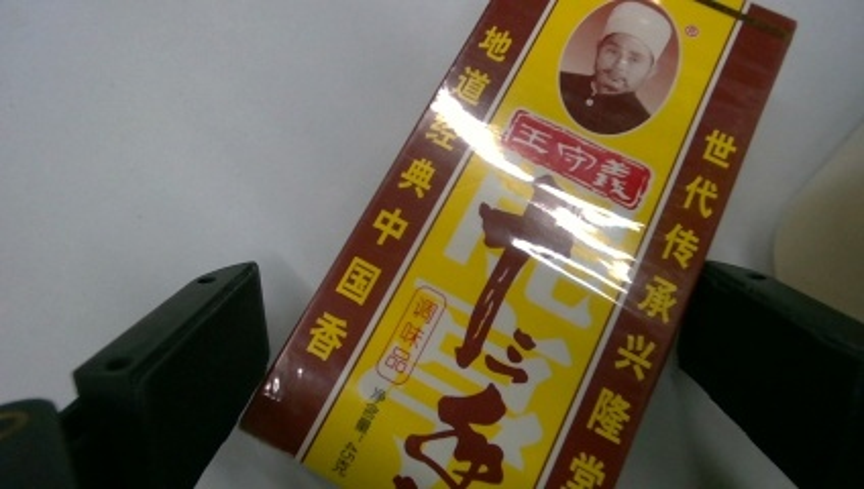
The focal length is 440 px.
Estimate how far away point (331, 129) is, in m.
0.11
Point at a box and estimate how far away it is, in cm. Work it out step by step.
Location: (463, 373)
Endpoints: (386, 179), (686, 301)
Span in pixels = sqrt((686 - 386)^2 + (301 - 179)^2) = 324 px
Real span: about 5.7 cm
Distance from the camera = focal length * real span / span in pixels = 440 * 5.7 / 324 = 7.7 cm
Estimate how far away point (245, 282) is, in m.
0.08
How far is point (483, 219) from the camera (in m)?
0.08
